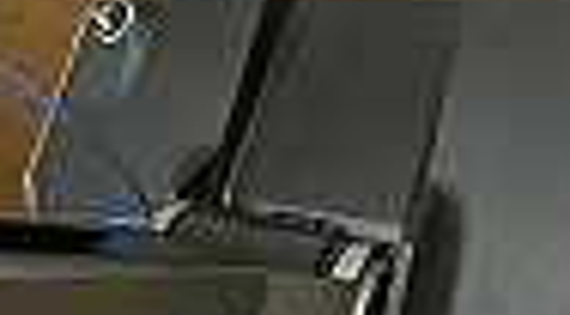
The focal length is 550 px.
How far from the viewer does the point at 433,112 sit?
0.47 meters

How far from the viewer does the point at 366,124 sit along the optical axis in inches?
19.41

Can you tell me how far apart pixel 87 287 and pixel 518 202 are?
32.9 centimetres

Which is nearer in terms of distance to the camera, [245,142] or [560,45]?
[560,45]

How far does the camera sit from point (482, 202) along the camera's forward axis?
401 mm

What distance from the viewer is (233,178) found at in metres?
0.53

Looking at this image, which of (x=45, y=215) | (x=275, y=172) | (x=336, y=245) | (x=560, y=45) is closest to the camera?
(x=336, y=245)

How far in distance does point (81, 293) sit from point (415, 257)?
0.956 feet

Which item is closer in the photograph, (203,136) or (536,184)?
(536,184)

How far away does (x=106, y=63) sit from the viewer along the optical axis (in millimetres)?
598

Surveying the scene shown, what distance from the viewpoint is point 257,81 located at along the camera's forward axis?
0.54m

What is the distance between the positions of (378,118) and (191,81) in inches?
7.44

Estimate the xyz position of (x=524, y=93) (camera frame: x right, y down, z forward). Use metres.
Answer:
(0.181, -0.048, 0.415)

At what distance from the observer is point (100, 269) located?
165 mm

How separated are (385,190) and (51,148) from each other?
36.8 cm

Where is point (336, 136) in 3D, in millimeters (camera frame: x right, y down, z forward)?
(47, -19, 501)

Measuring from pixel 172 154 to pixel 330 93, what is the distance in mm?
161

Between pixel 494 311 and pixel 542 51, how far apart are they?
20.1 cm

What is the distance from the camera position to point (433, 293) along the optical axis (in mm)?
389

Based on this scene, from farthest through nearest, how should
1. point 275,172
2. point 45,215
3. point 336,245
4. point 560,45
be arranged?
point 45,215 > point 275,172 > point 560,45 > point 336,245

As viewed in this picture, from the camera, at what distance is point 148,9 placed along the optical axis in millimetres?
594

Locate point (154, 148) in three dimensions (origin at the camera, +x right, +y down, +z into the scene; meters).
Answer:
(-0.127, -0.009, 0.538)

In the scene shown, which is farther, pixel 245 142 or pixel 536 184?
pixel 245 142
